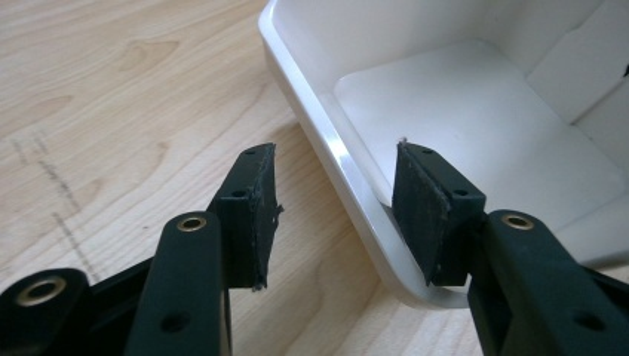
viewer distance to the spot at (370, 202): 0.09 m
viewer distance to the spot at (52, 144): 0.16 m
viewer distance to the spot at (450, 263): 0.08 m
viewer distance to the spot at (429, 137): 0.18 m
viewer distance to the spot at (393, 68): 0.20 m
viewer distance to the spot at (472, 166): 0.17 m
